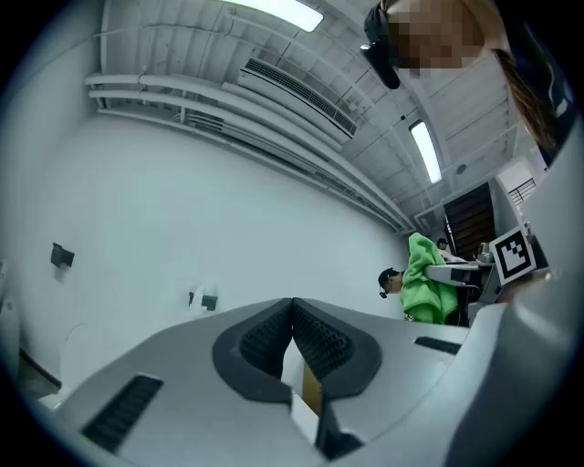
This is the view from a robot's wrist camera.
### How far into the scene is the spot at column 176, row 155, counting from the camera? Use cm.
103.3 cm or so.

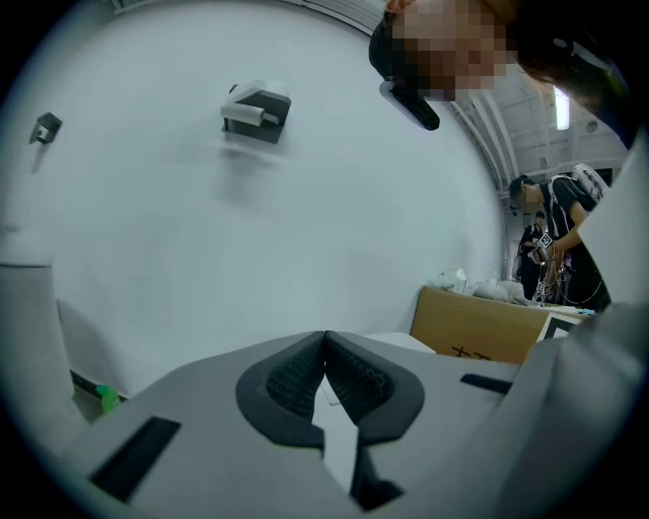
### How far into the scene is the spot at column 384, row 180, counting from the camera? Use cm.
55.2 cm or so.

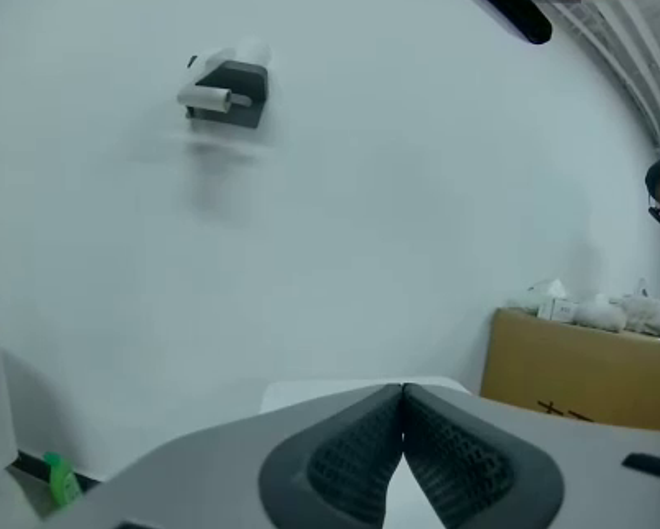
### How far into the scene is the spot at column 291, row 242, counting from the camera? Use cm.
58.6 cm or so.

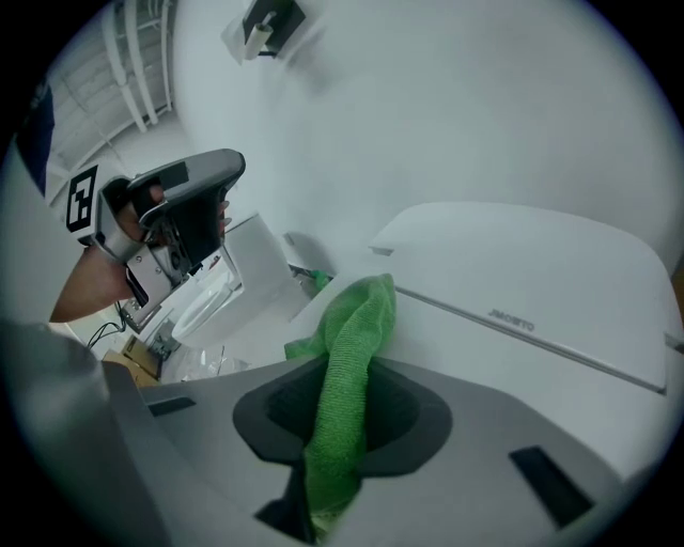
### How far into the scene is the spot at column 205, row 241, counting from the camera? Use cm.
14.0 cm or so.

